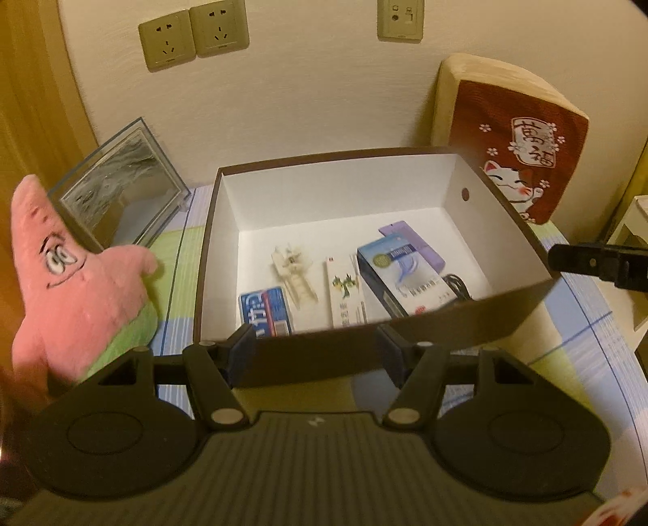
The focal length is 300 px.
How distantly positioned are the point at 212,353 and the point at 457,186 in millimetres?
422

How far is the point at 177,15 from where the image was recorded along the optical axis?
307mm

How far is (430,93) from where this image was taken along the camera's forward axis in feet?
1.599

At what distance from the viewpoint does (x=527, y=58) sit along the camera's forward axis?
42.9cm

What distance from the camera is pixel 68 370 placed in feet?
0.667

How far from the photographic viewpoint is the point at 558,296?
0.341 metres

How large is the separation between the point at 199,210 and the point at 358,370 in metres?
0.373

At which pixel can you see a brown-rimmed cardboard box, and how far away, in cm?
(514, 300), 23.2 cm

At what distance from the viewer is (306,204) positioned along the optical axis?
42.6 centimetres

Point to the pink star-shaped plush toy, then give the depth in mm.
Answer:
(72, 284), 220 mm

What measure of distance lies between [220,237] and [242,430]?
0.298m

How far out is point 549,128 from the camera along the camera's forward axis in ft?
1.009

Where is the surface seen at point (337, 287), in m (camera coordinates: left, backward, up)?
(-0.024, -0.345, -0.034)

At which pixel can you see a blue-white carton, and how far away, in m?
(398, 275), 0.336 m

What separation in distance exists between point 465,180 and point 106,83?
1.929 ft

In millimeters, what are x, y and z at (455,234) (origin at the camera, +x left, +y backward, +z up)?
(-212, -426, 35)

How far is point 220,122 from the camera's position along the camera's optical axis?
0.463 m

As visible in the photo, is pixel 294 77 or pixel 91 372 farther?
pixel 294 77

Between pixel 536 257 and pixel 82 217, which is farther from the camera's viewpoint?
pixel 82 217

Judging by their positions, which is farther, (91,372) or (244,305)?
(244,305)
